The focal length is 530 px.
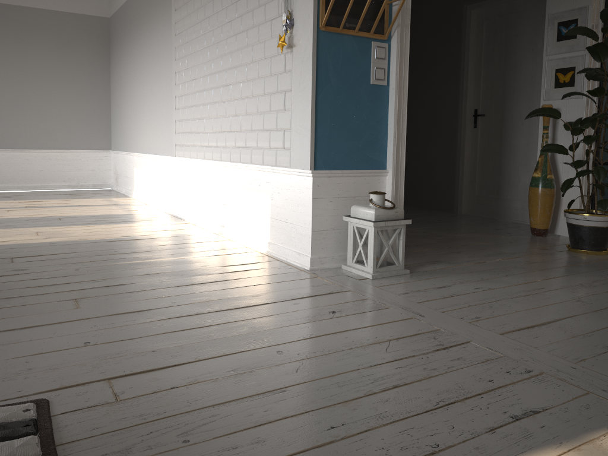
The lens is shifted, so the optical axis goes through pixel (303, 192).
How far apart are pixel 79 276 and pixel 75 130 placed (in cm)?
569

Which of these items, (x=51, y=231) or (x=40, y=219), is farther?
(x=40, y=219)

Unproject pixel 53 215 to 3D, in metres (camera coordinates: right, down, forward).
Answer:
(-2.48, 0.23, 5.20)

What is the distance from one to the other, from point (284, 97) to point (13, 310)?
6.22 ft

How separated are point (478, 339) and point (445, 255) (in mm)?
1615

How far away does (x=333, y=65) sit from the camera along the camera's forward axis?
3.10m

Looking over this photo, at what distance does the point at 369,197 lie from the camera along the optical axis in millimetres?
3322

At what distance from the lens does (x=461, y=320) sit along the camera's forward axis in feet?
7.46

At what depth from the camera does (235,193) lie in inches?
161

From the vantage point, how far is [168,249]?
12.0ft

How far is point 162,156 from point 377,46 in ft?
10.5

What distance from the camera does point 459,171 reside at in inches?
234

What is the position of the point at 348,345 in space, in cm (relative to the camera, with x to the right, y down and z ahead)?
(17, 57, 196)

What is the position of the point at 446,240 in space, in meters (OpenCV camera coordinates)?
(1.15, 0.39, 4.23)

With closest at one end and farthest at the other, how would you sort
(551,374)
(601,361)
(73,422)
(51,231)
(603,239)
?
1. (73,422)
2. (551,374)
3. (601,361)
4. (603,239)
5. (51,231)

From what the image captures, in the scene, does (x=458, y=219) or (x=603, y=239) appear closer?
(x=603, y=239)

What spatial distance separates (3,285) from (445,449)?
7.67ft

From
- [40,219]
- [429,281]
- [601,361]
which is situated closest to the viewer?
[601,361]

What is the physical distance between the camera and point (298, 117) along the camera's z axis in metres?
3.16

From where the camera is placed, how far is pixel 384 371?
174 centimetres

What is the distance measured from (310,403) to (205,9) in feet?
12.3

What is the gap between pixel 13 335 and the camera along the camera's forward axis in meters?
2.01

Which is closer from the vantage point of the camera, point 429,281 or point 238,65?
point 429,281
